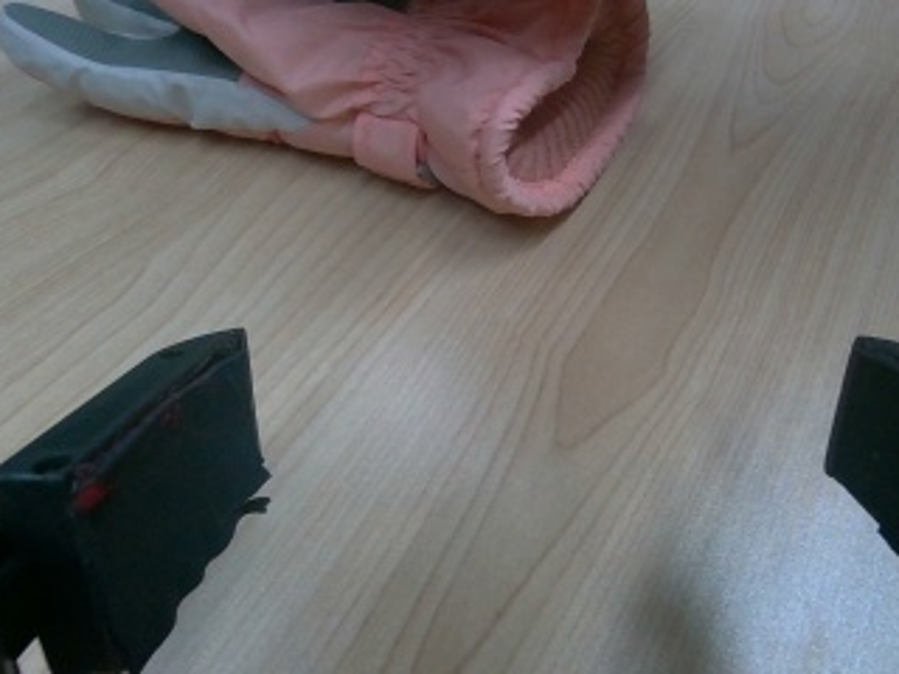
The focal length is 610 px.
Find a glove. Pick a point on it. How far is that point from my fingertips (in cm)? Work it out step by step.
Where the fingertips would meet: at (538, 378), depth ≈ 11.4 cm
Glove: at (470, 94), depth ≈ 15.1 cm
Forward = object depth − fingertip depth = 15.1 − 11.4 = 3.7 cm
Right of the fingertips ≈ -1.3 cm
Down from the fingertips ≈ -6.8 cm
Total distance = √(forward² + right² + down²) = √(3.7² + (-1.3)² + (-6.8)²) = 7.8 cm
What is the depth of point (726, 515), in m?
0.128
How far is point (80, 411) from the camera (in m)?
0.067
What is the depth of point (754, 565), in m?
0.121
